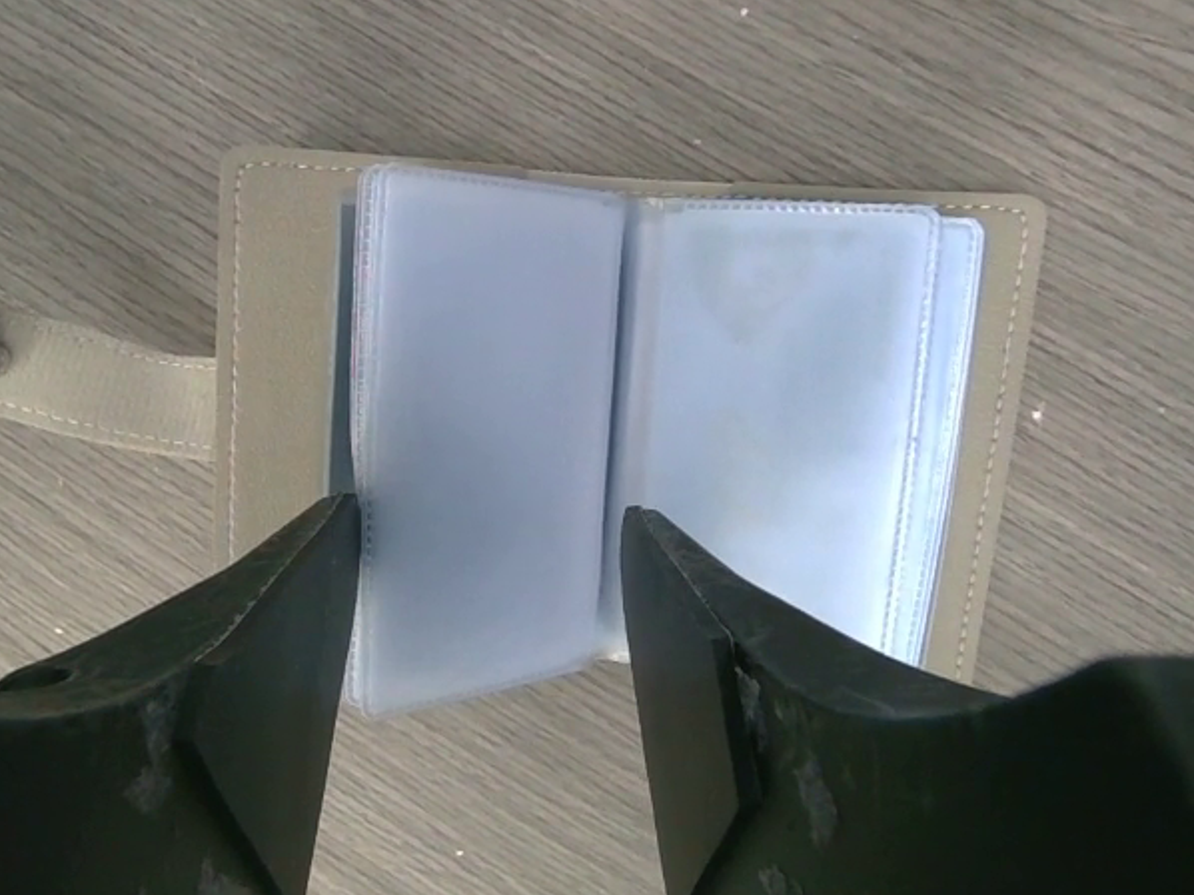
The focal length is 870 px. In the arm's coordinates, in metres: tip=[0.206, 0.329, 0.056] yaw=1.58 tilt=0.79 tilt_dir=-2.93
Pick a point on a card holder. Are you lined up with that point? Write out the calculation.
Card holder: pixel (685, 356)
Where the gripper would land if lowered vertically: (492, 516)
Offset right in the picture ≈ 0.034 m
Offset up in the picture ≈ 0.030 m
Picture right, in the arm's axes = (cos(yaw), sin(yaw)) = (cos(1.58), sin(1.58)) = (-0.009, 1.000)
Picture up, in the arm's axes = (-sin(yaw), cos(yaw)) = (-1.000, -0.009)
Move = offset right · picture right + offset up · picture up = 0.034 · (-0.009, 1.000) + 0.030 · (-1.000, -0.009) = (-0.030, 0.034) m
Target = tip + move = (0.206, 0.329) + (-0.030, 0.034) = (0.176, 0.363) m
Length of the move = √((-0.030)² + 0.034²) = 0.045 m
Lined up (within 0.02 m)? 0.045 ≥ 0.02, so no
